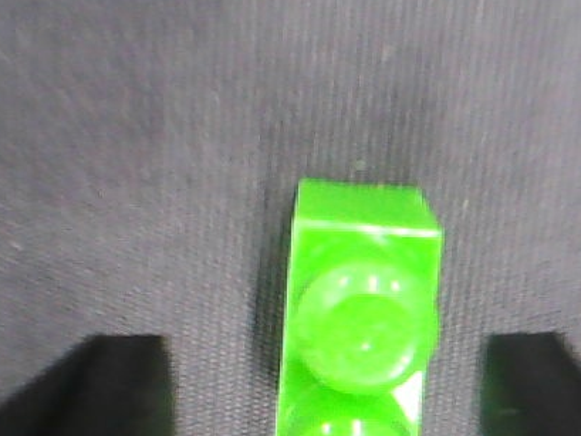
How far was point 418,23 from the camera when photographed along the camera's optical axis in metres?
0.159

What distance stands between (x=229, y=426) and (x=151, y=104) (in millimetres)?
83

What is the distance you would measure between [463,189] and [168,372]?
0.092 m

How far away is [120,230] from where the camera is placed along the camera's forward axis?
0.571 feet

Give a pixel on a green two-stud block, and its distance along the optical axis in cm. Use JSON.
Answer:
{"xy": [355, 368], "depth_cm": 13.7}

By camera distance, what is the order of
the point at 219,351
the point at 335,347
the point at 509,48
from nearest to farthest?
the point at 335,347
the point at 509,48
the point at 219,351

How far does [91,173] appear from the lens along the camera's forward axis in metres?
0.176

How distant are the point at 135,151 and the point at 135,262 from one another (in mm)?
27

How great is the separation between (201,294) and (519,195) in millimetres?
81

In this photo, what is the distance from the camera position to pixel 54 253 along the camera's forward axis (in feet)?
0.577

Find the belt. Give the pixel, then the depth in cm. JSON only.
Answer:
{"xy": [307, 41], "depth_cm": 16.2}

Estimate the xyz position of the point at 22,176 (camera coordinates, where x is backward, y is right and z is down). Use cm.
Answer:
(-17.3, -6.5, -1.0)

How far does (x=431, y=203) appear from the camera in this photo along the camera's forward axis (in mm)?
172

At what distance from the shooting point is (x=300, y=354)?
0.144 meters

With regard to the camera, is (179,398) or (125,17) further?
(179,398)

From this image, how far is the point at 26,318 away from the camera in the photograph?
0.589ft

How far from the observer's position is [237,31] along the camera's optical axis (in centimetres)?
16.2

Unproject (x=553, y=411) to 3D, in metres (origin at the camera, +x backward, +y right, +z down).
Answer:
(-0.086, 0.032, 0.024)

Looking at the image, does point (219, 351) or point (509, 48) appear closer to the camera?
point (509, 48)
